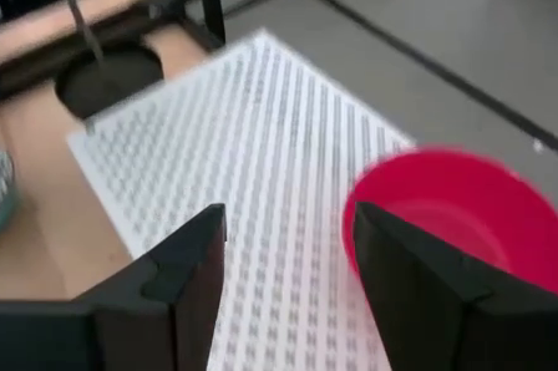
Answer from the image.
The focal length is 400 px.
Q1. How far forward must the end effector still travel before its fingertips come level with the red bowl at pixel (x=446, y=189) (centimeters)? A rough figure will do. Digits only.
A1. 14

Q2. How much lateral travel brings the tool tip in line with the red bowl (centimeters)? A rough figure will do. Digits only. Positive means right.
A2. 12

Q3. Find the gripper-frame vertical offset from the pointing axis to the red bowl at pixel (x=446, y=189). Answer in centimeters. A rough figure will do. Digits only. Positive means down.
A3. 6

